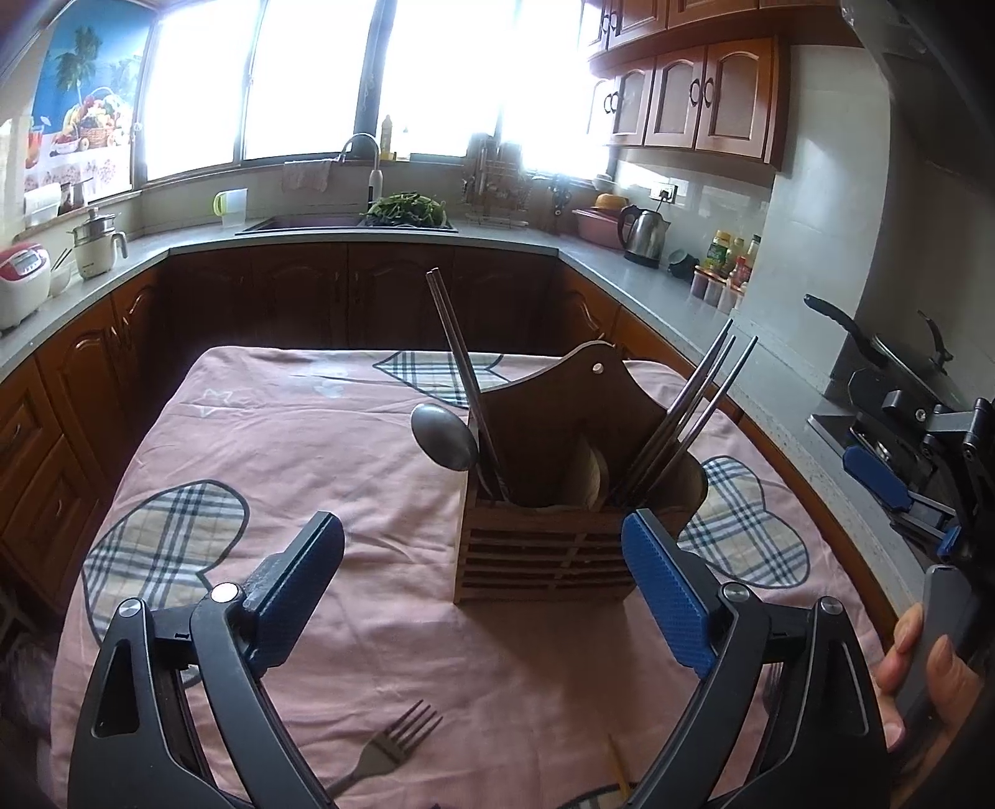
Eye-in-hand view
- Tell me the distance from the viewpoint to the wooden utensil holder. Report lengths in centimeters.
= 20.7
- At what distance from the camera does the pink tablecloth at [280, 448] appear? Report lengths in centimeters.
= 35.6
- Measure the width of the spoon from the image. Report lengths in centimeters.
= 2.2
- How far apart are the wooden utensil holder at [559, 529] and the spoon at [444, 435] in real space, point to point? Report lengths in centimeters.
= 9.4
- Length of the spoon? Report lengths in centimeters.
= 3.6
